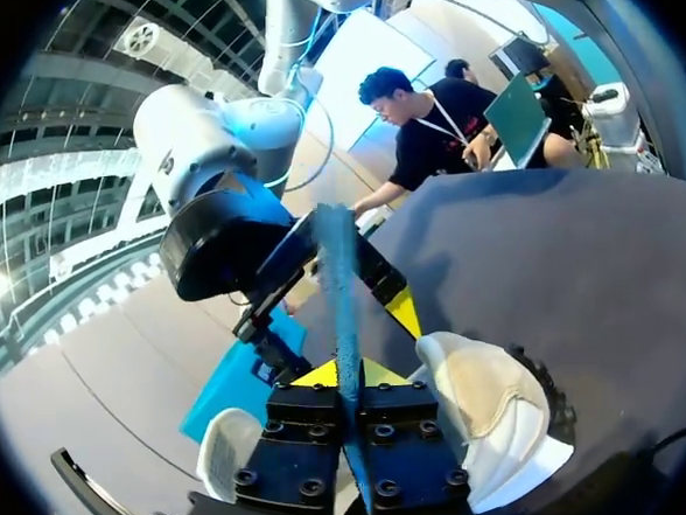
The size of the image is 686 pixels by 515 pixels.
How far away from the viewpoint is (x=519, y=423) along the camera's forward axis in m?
0.062

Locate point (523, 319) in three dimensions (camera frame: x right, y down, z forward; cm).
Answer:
(16.4, 5.5, 17.6)

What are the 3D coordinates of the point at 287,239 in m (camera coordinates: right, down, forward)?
(-0.037, -0.012, 0.164)

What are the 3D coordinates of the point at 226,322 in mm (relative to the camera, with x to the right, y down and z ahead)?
(-1191, 657, 2264)

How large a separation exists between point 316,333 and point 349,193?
1.771 meters

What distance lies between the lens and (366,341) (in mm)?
390

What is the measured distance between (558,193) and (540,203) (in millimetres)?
32

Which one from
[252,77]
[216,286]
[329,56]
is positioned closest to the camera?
[216,286]

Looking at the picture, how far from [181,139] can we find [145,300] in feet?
7.478

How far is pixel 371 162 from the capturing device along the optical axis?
200.3 centimetres

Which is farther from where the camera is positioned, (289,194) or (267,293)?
(289,194)

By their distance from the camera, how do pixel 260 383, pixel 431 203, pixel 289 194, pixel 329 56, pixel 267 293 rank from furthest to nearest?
1. pixel 289 194
2. pixel 329 56
3. pixel 431 203
4. pixel 260 383
5. pixel 267 293

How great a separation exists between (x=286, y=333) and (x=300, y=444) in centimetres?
61.3

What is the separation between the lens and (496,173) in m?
0.427

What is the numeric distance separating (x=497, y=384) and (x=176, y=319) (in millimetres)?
2429

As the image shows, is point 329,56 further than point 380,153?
No

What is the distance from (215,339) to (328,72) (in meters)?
2.487

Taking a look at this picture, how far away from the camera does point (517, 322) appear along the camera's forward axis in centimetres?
17.9

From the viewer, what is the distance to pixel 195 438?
16.05 inches

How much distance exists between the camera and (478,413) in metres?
0.065

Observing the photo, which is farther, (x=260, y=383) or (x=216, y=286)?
(x=260, y=383)

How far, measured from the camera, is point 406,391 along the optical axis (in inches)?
3.06

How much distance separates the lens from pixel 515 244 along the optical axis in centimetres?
25.2
